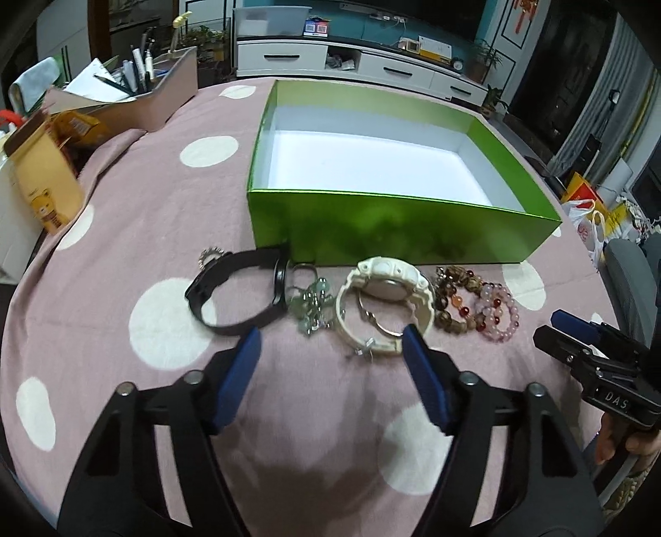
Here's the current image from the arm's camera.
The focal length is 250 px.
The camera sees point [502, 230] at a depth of 170 mm.
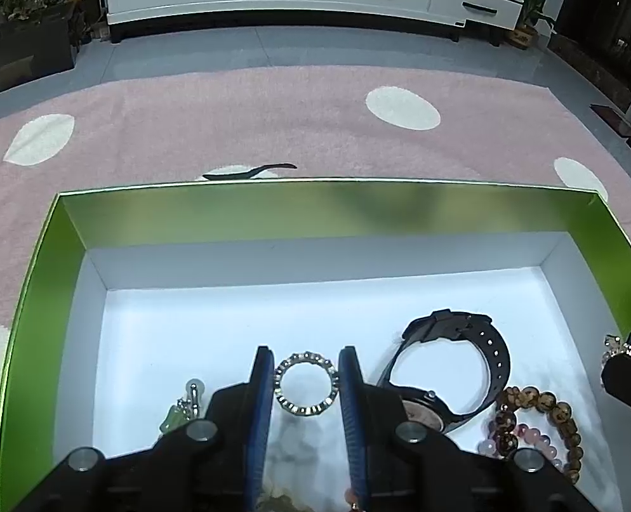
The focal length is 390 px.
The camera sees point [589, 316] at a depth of 188 mm.
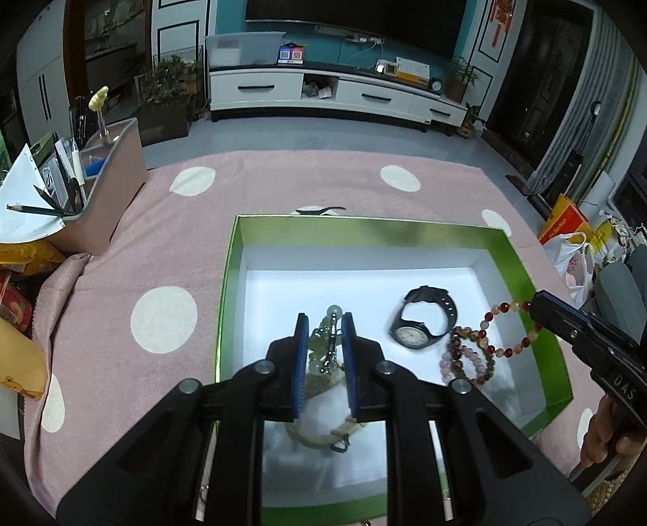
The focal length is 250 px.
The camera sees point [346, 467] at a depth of 135 mm.
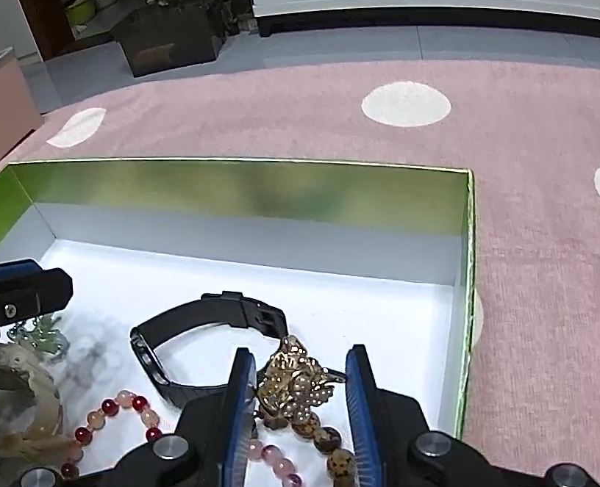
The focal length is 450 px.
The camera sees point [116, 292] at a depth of 251 mm.
